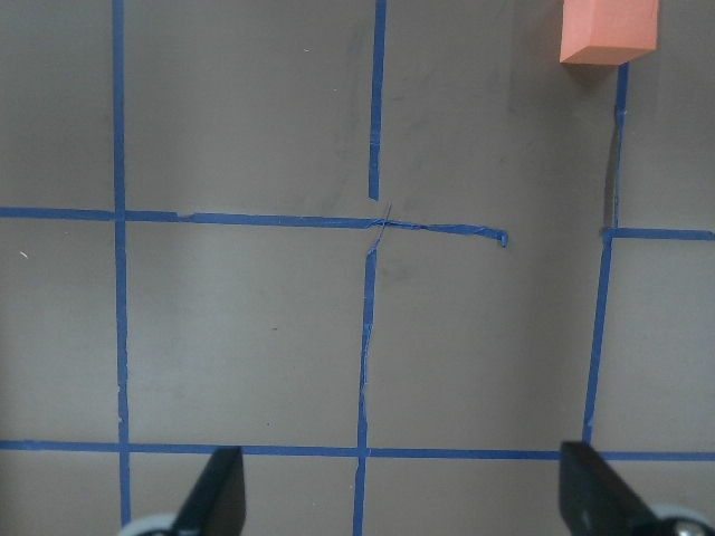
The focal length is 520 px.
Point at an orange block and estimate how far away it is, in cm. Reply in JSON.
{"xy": [607, 32], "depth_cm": 43.8}
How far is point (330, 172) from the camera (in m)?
0.50
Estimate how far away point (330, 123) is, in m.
0.50
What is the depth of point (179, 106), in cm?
48.9
